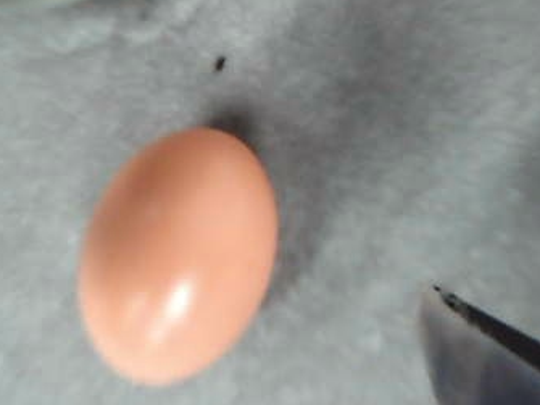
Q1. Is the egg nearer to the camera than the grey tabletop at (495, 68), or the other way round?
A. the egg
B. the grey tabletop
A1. A

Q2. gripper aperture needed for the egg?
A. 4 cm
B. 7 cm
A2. A

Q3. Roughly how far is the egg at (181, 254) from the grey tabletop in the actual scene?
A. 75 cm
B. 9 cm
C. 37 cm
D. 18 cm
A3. B

